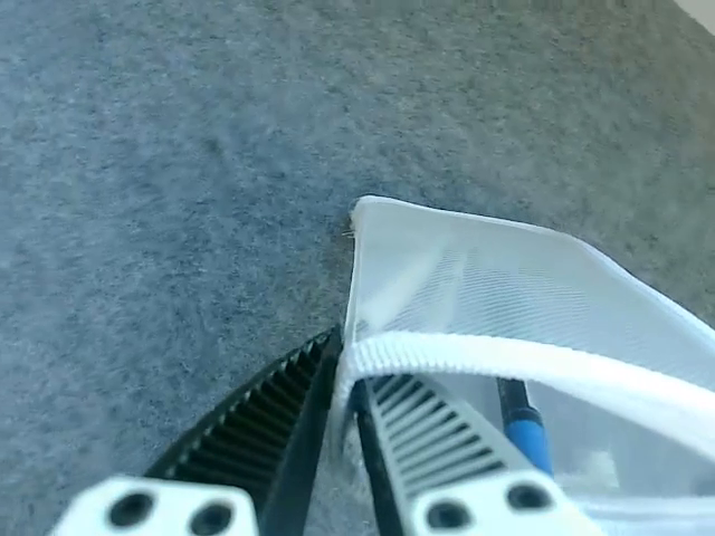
Q1. Work out how far the spot at x=126, y=128 is from the camera's viewpoint. In mm, please. No need to be exact.
A1. 297

Q2. What's the depth to the spot at x=275, y=319, in mm? No need to be exact.
A2. 265

Q3. Is the distance from the camera to the spot at x=96, y=413 smaller than the distance from the camera to the spot at x=655, y=61? (yes/no)
A3. Yes

Q4. Guess how far the spot at x=190, y=441 is from the lens. In mm, please. No need to be exact.
A4. 92

